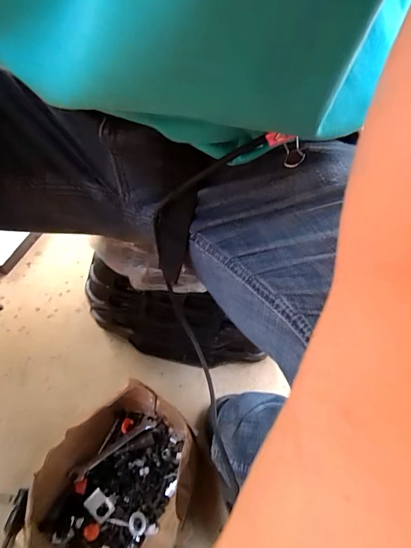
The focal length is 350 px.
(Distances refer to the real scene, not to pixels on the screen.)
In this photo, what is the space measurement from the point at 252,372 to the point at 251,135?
423 millimetres

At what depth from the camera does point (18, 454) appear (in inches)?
18.63

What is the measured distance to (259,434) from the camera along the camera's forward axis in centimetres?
33.8

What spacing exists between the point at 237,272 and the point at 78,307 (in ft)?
1.524

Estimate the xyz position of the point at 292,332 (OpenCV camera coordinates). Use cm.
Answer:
(4.9, 3.3, 19.0)

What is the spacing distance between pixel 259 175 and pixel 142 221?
12.8cm

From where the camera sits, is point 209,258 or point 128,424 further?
point 128,424

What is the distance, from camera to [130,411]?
507 mm

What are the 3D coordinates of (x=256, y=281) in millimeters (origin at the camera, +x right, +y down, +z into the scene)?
(33, 5, 224)

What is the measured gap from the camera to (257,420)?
13.67 inches

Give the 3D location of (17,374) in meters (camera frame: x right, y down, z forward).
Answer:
(-0.298, 0.161, 0.553)

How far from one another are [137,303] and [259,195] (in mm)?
327

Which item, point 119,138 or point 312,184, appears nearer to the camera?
point 312,184

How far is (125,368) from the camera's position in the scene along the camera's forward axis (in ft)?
1.851

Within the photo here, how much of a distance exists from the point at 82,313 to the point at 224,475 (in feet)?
1.250

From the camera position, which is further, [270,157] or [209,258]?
[209,258]

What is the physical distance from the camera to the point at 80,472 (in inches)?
17.65

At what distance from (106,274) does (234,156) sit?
31.7 centimetres

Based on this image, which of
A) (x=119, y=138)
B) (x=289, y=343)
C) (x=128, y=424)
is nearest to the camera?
(x=289, y=343)

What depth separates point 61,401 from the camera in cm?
52.4

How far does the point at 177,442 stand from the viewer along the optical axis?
48.3cm

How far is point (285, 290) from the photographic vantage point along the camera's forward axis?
199mm

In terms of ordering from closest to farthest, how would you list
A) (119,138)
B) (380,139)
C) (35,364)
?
1. (380,139)
2. (119,138)
3. (35,364)
